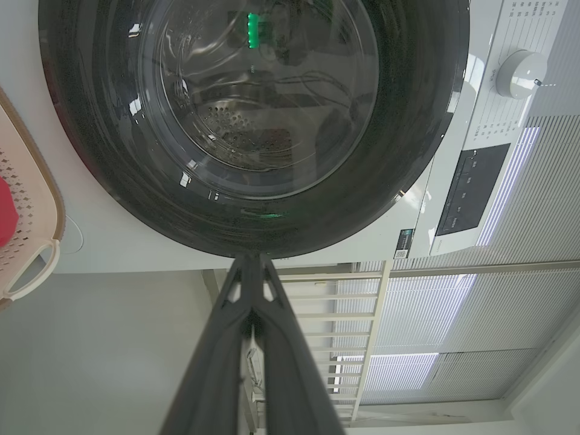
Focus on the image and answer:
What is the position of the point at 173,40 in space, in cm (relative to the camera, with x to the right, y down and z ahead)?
(-14.7, -22.4, 36.7)

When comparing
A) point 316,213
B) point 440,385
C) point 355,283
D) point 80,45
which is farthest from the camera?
point 440,385

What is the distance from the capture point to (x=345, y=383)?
8.049 ft

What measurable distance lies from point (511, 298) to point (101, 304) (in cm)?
249.8

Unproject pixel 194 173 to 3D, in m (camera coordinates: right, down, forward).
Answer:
(-0.144, -0.067, 0.441)

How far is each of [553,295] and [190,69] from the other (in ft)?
8.93

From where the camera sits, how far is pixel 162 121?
16.19 inches

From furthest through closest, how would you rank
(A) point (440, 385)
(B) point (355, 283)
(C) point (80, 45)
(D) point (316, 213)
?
(A) point (440, 385) > (B) point (355, 283) > (D) point (316, 213) > (C) point (80, 45)

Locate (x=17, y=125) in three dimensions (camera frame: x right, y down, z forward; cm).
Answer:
(-36.6, -12.5, 36.1)

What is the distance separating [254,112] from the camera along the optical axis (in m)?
0.43

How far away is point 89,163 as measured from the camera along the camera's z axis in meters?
0.37

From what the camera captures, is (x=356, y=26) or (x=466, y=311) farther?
(x=466, y=311)

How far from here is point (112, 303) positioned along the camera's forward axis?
2.467 ft

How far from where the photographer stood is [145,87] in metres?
0.38

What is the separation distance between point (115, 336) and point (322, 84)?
80.1 centimetres

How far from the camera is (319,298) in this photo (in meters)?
1.98

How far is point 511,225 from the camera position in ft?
5.87

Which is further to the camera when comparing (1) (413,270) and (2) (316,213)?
(1) (413,270)

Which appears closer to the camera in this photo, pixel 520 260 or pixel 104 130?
pixel 104 130

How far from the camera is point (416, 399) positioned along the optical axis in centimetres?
295.9

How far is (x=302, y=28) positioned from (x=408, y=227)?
1.102 ft

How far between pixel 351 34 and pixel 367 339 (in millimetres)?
2119
